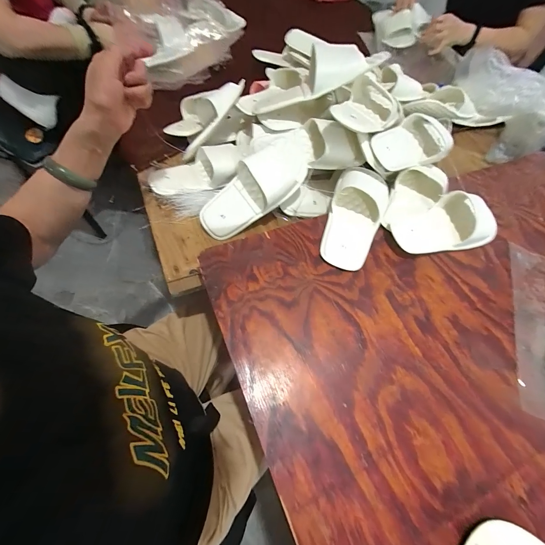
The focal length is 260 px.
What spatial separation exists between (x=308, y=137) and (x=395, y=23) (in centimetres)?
103.2

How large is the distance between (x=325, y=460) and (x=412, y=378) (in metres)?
0.161

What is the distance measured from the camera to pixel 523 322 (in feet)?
1.357

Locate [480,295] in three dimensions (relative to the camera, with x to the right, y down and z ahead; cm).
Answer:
(35.0, 3.8, 43.3)

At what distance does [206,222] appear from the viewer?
49.3 centimetres

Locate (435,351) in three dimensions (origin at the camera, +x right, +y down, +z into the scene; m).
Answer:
(0.239, 0.116, 0.380)

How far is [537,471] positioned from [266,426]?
336 mm

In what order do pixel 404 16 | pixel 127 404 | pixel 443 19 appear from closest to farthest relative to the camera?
pixel 127 404 < pixel 443 19 < pixel 404 16

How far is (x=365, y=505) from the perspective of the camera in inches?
11.25

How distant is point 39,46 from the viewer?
0.632m

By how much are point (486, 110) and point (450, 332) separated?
63.7 cm

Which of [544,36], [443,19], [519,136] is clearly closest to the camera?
[519,136]

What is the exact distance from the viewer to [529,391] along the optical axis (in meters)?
0.365

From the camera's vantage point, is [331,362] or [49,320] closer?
[49,320]

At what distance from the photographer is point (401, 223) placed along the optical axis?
472 mm

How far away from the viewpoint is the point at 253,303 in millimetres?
387

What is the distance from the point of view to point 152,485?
224mm

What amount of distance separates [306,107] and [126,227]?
1.057 meters

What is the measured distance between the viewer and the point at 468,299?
1.403ft

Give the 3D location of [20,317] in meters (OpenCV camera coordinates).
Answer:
(-0.256, 0.045, 0.262)

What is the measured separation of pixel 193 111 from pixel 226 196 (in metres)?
0.310

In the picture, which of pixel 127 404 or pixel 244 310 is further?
pixel 244 310
